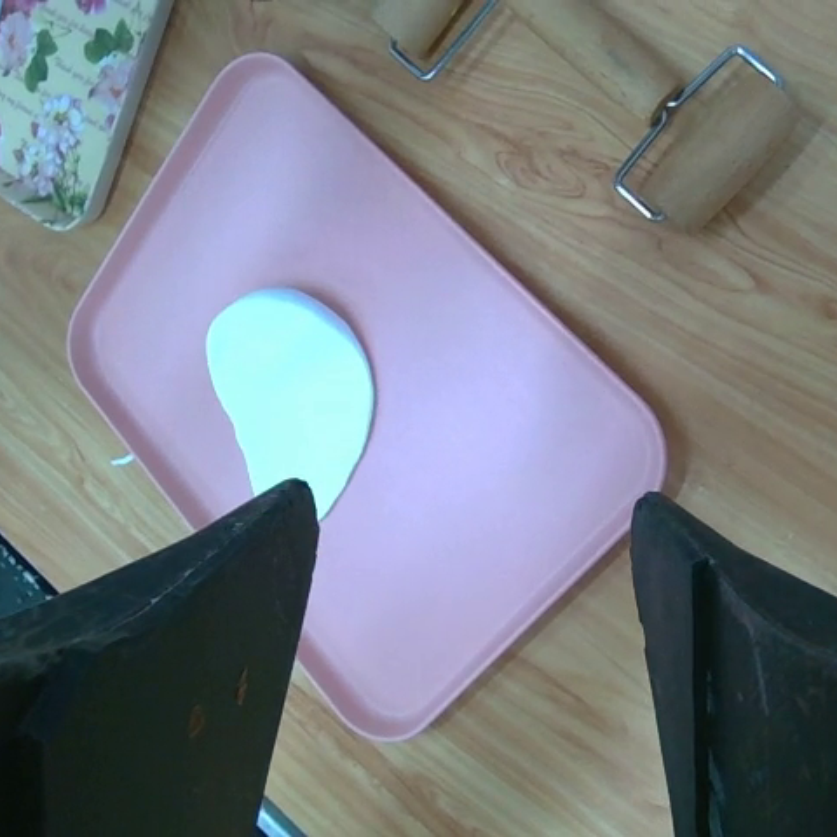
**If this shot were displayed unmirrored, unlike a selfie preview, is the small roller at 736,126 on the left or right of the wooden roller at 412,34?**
Right

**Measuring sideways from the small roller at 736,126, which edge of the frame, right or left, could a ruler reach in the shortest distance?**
Right

